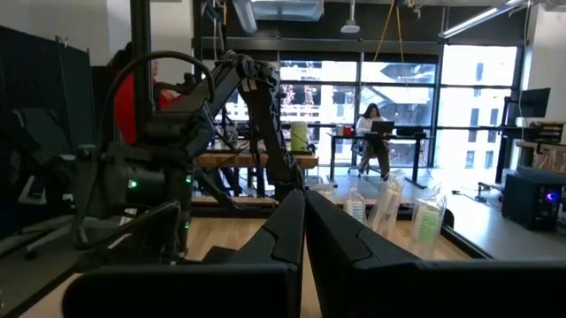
Pixel (x=52, y=44) is how far from the camera?
=> 9.1 feet
Would you say pixel (x=63, y=60) is behind pixel (x=187, y=177), depth-wise, from the camera's view?
=> yes
Depth of pixel (x=382, y=149) from the viewer?
=> 13.3 feet
How far into the scene is pixel (x=68, y=15), counting from the camera?
=> 10.2 feet
In this picture, how far from the camera is pixel (x=532, y=18)?
=> 12.2 feet
Please tell me the depth of pixel (x=465, y=200) as seen from the camera.
=> 11.4 feet
